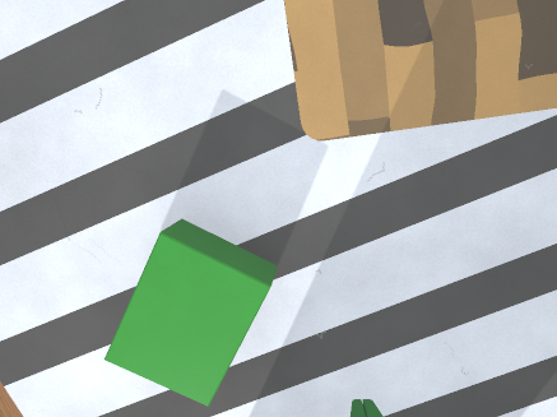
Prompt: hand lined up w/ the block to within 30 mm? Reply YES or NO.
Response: NO.

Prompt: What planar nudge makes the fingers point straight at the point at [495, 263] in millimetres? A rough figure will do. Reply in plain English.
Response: That's 65 mm to the right and 45 mm up.

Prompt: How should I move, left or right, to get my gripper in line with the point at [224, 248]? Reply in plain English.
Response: Left, that's it.

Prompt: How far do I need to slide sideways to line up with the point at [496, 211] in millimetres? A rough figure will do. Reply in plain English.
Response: 63 mm to the right, approximately.

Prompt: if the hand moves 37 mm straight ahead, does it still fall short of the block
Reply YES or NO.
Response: NO.

